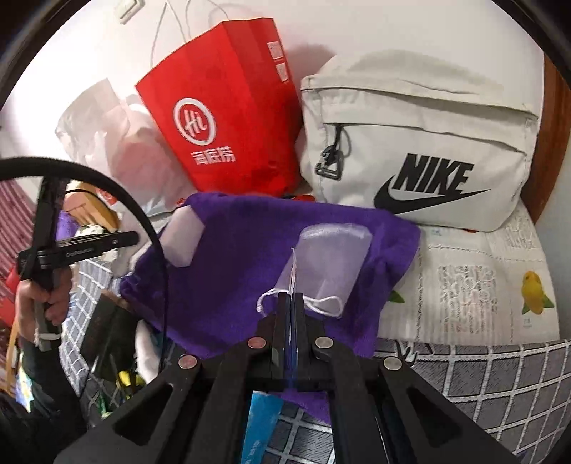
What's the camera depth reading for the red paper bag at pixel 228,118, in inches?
9.7 in

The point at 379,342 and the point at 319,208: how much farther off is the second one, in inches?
3.5 in

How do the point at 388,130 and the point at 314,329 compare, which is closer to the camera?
the point at 314,329

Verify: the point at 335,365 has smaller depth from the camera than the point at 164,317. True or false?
true

